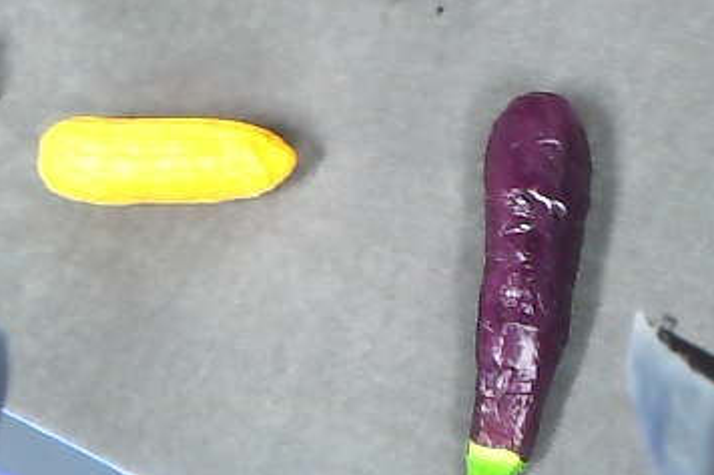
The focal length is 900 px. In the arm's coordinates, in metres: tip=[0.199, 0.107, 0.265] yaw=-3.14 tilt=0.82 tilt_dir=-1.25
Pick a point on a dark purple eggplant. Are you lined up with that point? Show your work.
Dark purple eggplant: at (528, 275)
Spot straight below the gripper: (522, 469)
Gap right in the picture ≈ 0.010 m
Gap up in the picture ≈ 0.068 m
Picture right, in the arm's axes = (cos(yaw), sin(yaw)) = (cos(-3.14), sin(-3.14)) = (-1.000, -0.002)
Picture up, in the arm's axes = (-sin(yaw), cos(yaw)) = (0.002, -1.000)
Move = gap right * picture right + gap up * picture up = 0.010 * (-1.000, -0.002) + 0.068 * (0.002, -1.000) = (-0.010, -0.068) m
New position = tip + move = (0.199, 0.107) + (-0.010, -0.068) = (0.189, 0.039) m
Length of the move = sqrt((-0.010)^2 + (-0.068)^2) = 0.069 m
Lined up (within 0.02 m)? 0.069 >= 0.02, so no
